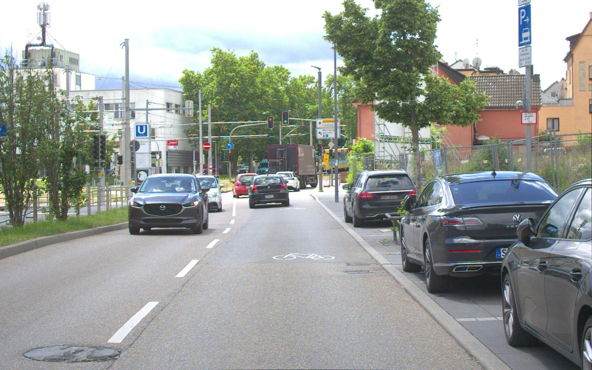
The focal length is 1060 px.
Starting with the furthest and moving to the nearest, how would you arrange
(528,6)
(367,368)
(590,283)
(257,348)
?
(528,6), (257,348), (367,368), (590,283)

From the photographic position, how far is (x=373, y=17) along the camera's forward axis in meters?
20.3

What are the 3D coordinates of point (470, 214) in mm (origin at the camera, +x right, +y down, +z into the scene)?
(1971, 366, 11771)

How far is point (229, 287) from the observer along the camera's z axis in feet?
45.6

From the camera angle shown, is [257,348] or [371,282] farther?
[371,282]

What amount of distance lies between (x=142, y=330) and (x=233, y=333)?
2.94 ft

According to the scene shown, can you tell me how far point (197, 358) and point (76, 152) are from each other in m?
18.8

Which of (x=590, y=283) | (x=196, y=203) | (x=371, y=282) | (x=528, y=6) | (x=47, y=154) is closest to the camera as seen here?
(x=590, y=283)

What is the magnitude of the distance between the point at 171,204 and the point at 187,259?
7882 millimetres

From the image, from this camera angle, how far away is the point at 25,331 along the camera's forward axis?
9.82 meters

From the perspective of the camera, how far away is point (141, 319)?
1082 centimetres

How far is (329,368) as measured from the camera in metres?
8.28

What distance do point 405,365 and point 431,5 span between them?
12803 millimetres

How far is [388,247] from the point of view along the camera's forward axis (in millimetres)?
20313

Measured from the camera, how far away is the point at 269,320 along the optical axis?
10752 millimetres

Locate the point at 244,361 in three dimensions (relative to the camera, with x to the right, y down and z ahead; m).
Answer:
(-0.40, 1.45, 8.54)

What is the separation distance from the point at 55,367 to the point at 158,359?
851 mm

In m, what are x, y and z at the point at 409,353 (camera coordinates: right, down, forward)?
(0.98, 1.46, 9.00)

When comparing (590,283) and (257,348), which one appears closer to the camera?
(590,283)

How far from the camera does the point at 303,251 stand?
19.8m

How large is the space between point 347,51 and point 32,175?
745 centimetres

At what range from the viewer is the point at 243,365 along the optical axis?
8.33 m
